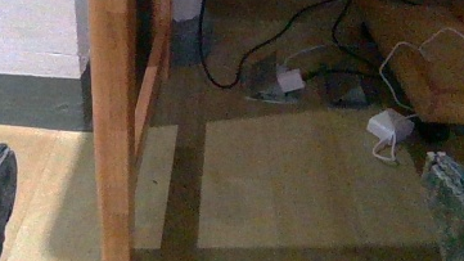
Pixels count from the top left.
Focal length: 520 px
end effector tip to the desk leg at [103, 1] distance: 36 centimetres.
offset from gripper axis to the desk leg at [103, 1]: Left 7 centimetres; down 11 centimetres.
